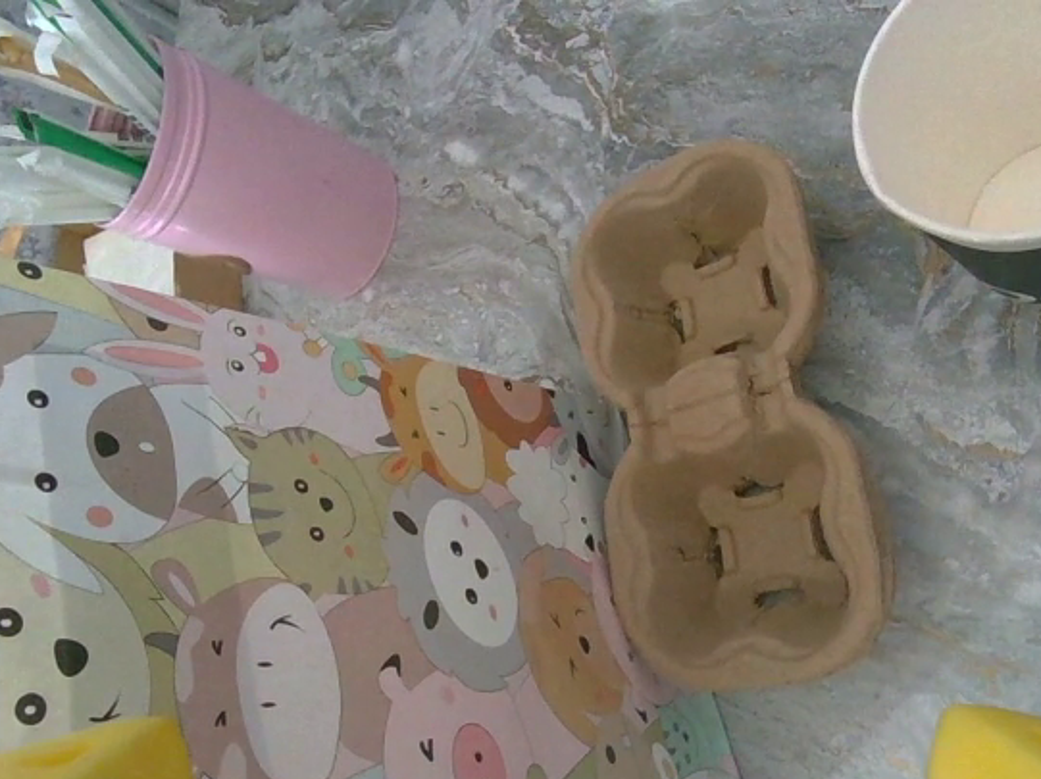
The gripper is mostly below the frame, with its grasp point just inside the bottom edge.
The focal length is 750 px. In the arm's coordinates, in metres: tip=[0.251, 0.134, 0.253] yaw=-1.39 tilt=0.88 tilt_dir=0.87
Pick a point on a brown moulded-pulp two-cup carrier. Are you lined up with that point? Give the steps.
Brown moulded-pulp two-cup carrier: at (728, 433)
Going straight down, the gripper lands at: (947, 648)
Gap right in the picture ≈ -0.059 m
Gap up in the picture ≈ 0.083 m
Picture right, in the arm's axes = (cos(yaw), sin(yaw)) = (cos(-1.39), sin(-1.39)) = (0.180, -0.984)
Picture up, in the arm's axes = (-sin(yaw), cos(yaw)) = (0.984, 0.180)
Move = gap right × picture right + gap up × picture up = -0.059 × (0.180, -0.984) + 0.083 × (0.984, 0.180) = (0.071, 0.073) m
Goal = tip + move = (0.251, 0.134) + (0.071, 0.073) = (0.322, 0.207) m
Length of the move = √(0.071² + 0.073²) = 0.102 m
Lined up (within 0.02 m)? 0.102 ≥ 0.02, so no
